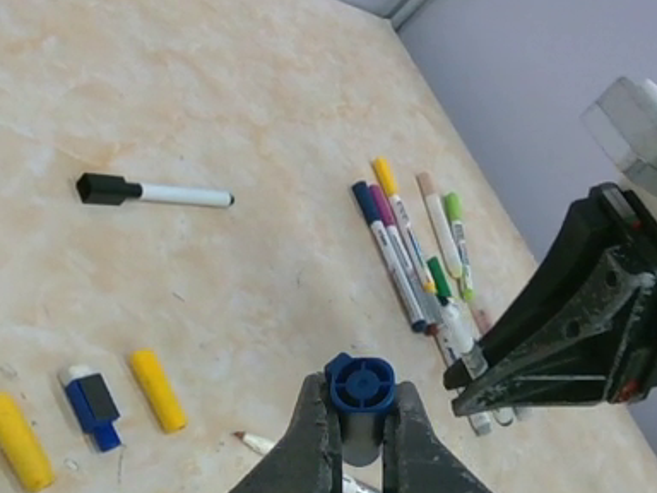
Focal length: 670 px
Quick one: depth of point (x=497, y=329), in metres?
0.336 m or so.
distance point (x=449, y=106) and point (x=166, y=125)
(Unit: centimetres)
Looks like 52.9 cm.
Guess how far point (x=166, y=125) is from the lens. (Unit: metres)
0.451 m.
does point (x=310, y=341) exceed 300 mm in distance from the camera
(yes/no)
Yes
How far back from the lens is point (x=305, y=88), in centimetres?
Close to 61.8 cm.
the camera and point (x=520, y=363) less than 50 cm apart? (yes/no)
Yes
